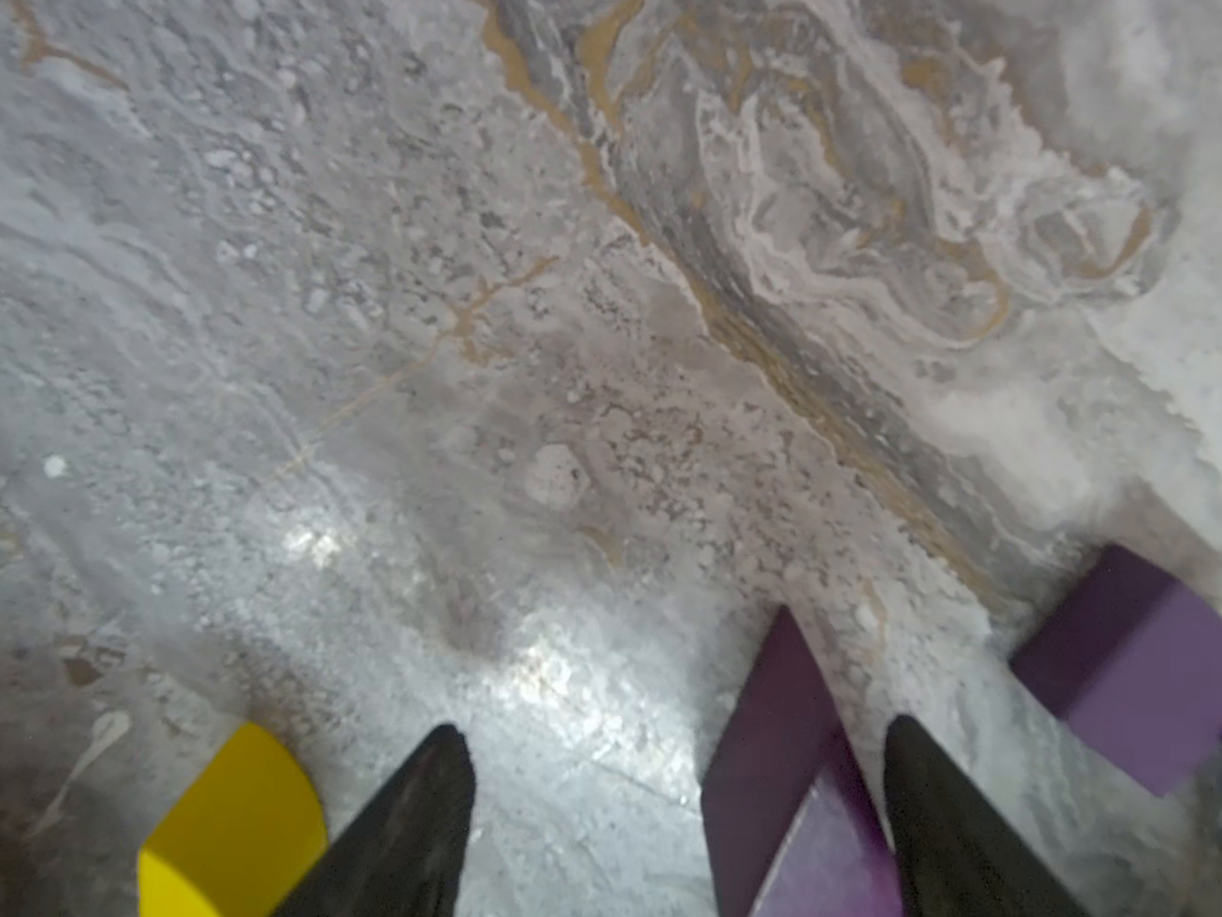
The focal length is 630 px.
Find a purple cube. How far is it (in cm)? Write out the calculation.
Position in the image: (1137, 666)
Edges: (1081, 739), (1201, 600)
Size in the image = sqrt((1201 - 1081)^2 + (739 - 600)^2) = 184 px
True size ≈ 2.9 cm
Depth = focal length * true size / size in the image = 630 * 2.9 / 184 = 9.9 cm
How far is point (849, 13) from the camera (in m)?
0.093
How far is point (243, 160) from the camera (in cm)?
9.0
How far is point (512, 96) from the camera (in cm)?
9.1
